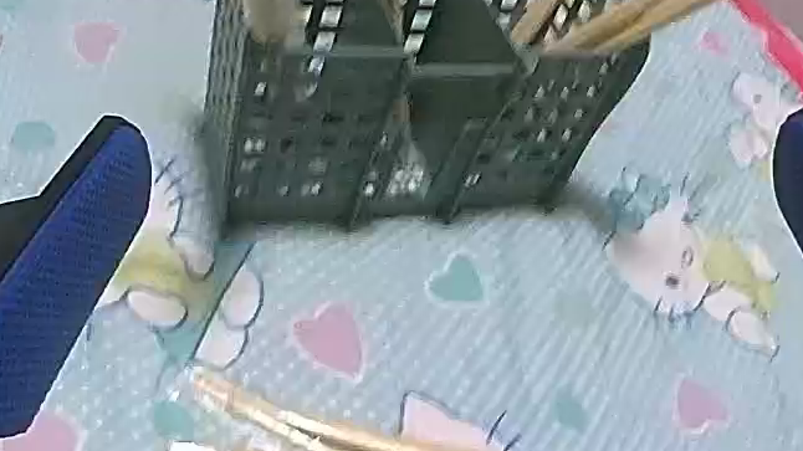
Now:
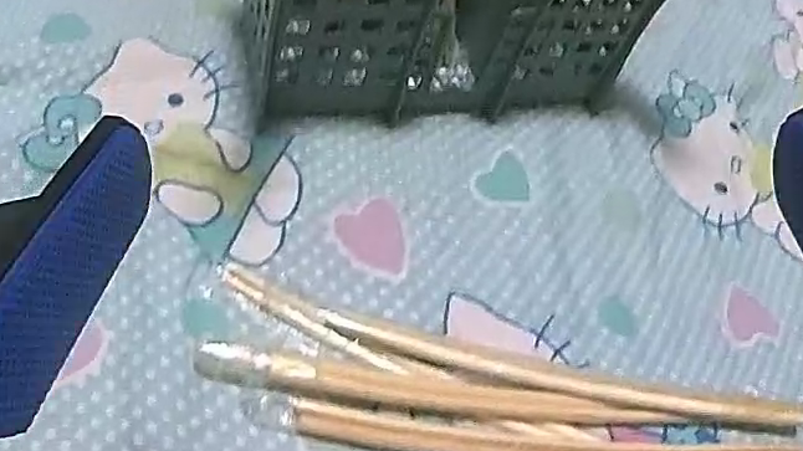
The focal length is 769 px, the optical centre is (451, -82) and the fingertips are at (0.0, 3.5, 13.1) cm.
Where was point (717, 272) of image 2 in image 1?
[668, 363]
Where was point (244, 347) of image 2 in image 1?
[211, 447]
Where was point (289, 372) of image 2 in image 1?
out of view
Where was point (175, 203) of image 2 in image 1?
[143, 308]
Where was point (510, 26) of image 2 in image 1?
[461, 138]
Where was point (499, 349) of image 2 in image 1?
[452, 445]
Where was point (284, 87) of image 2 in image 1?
[243, 199]
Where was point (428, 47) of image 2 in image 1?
[383, 155]
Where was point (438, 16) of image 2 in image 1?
[392, 129]
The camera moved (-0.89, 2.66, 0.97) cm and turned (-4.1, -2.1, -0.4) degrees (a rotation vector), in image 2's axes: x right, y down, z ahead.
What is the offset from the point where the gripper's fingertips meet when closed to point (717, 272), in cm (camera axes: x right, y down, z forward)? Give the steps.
Same point in image 1: (668, 363)
Lens distortion: significant, but it mostly cancels in the depth
Corrected for the turn = (668, 363) rotated by (4.1, 2.1, 0.4) degrees = (687, 298)
Disparity in x = 687 - 717 = -30 px
Pixels from centre = 687 - 451 = 236 px
Depth = (focal length * move right - pixels from centre * move ahead) / disparity = (769 * (-0.89) - 236 * 0.97) / (-30) = (-684.41 - 228.92) / (-30) = -913.33 / (-30) = 30.4 cm
Right of the camera ~ 12.0 cm
Down from the camera ~ 15.9 cm
From the fingertips = (right, down, depth) - fingertips = (12.0, 15.9, 30.4) - (0.0, 3.5, 13.1) = (12.0, 12.4, 17.3) cm
If I closed now, would that point be between the fingertips? no
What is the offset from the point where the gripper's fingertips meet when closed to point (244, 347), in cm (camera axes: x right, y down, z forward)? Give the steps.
Same point in image 1: (211, 447)
Lens distortion: too large to triangulate
Depth ~ 21.8 cm
Right of the camera ~ -6.8 cm
Down from the camera ~ 14.2 cm
From the fingertips = (right, down, depth) - fingertips = (-6.8, 14.2, 21.8) - (0.0, 3.5, 13.1) = (-6.8, 10.7, 8.7) cm
If I closed now, would that point be between the fingertips? no
